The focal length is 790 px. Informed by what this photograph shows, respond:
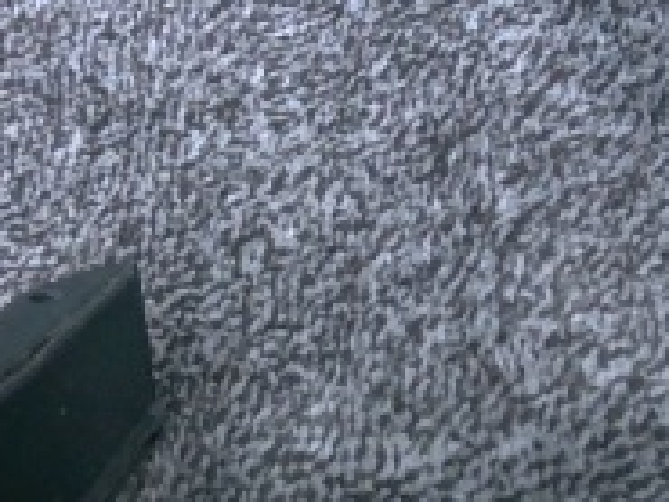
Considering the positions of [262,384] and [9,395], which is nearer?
[9,395]

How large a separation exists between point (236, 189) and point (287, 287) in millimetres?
15

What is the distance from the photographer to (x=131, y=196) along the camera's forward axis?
0.104m

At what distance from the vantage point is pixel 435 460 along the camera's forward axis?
0.275 ft

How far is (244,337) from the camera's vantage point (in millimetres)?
94

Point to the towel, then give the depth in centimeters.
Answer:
(421, 135), 9.9 centimeters

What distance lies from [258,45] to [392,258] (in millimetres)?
36

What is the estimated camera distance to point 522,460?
82 millimetres

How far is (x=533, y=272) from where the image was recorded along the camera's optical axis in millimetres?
89

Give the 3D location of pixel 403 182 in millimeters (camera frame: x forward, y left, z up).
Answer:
(97, -9, 8)

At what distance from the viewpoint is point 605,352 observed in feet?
0.274

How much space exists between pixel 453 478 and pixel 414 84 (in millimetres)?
50

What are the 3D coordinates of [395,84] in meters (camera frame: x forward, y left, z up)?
(0.102, -0.008, 0.022)

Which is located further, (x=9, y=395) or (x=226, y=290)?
(x=226, y=290)

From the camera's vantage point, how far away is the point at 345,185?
0.098 m

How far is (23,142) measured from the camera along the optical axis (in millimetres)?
110

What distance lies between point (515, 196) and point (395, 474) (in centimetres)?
3.5
